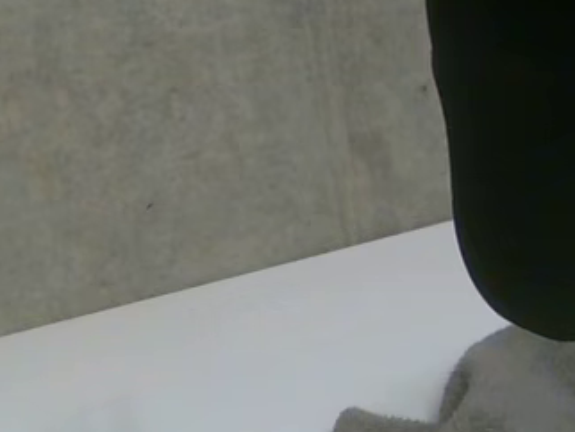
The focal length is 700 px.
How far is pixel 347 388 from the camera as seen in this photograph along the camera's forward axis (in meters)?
0.576

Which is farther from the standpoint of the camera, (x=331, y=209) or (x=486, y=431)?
(x=331, y=209)

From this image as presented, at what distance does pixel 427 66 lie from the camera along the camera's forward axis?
29.54 inches

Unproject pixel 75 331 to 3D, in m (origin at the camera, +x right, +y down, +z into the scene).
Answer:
(-0.217, 0.119, 0.704)

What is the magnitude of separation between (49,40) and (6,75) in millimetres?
54

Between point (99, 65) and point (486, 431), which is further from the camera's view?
point (99, 65)

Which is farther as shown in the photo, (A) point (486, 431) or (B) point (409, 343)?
(B) point (409, 343)

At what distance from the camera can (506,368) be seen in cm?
46.3

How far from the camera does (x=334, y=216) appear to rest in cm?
77.6

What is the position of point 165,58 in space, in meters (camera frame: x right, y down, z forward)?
(-0.120, -0.155, 0.673)

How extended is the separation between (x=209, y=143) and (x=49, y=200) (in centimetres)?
17.4

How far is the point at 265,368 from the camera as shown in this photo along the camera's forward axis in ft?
2.011

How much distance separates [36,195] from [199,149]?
0.172 metres

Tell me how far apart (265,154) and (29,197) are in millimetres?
245

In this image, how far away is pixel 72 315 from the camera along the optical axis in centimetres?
72.8

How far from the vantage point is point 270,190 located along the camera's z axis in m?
0.746

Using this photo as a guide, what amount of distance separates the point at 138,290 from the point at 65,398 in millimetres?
162

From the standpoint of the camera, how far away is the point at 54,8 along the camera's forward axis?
2.069ft

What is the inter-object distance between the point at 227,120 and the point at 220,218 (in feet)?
0.345

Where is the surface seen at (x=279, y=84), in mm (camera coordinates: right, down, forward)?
(-9, -134, 713)

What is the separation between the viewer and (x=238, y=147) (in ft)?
2.368
